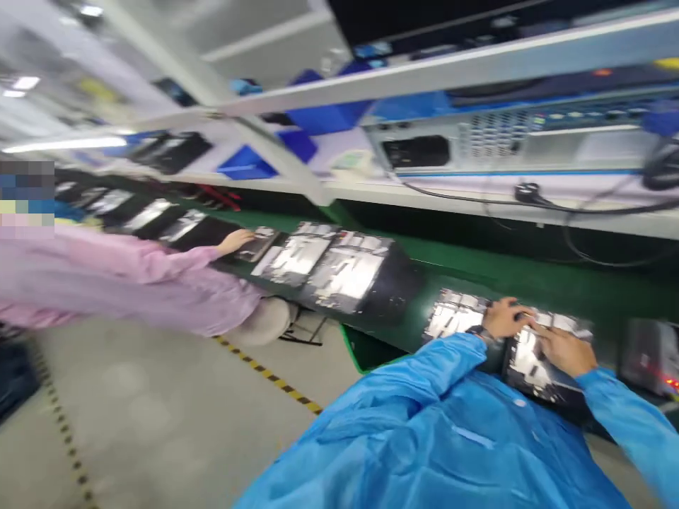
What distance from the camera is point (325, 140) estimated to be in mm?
697

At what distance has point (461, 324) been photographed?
588mm

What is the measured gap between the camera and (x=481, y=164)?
34.5 centimetres

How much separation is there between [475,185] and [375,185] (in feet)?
0.659

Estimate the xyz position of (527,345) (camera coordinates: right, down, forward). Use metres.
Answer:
(0.445, 0.290, 0.431)

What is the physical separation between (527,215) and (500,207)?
0.046 m

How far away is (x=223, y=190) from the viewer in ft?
3.694

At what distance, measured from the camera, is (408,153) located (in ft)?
1.384

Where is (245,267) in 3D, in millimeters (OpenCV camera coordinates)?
(-444, 92, 1276)

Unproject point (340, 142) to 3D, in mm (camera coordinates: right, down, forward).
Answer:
(11, -433, 677)

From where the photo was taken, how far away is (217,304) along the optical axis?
1.187m

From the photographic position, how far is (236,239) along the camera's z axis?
1.021m

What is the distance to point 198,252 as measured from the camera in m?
0.989

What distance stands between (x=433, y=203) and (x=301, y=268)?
373 millimetres

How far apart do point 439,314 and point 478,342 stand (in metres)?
0.237

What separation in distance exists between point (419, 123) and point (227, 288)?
1.170 metres

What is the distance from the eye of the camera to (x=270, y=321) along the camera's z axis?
4.451ft
